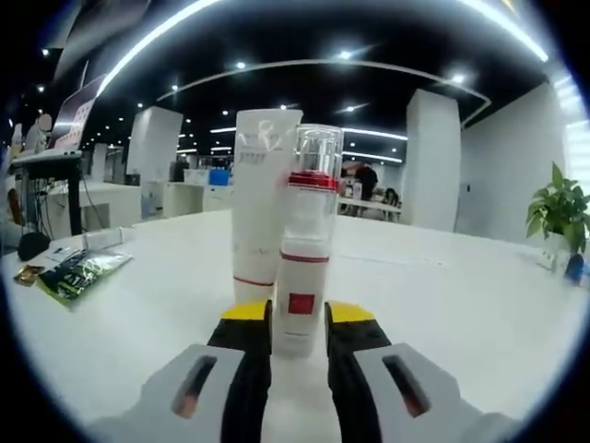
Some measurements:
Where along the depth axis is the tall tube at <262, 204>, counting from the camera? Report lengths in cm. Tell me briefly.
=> 15.1 cm from the camera.
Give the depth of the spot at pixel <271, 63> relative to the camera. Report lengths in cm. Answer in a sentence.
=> I'd say 224.4 cm.
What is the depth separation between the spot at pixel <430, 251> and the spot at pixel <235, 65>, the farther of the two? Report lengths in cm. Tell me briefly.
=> by 186.7 cm
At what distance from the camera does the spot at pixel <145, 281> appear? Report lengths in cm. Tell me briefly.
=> Roughly 17.7 cm from the viewpoint.
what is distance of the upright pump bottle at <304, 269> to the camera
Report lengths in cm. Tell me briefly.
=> 10.9 cm.
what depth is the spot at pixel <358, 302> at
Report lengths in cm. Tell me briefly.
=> 20.9 cm from the camera.
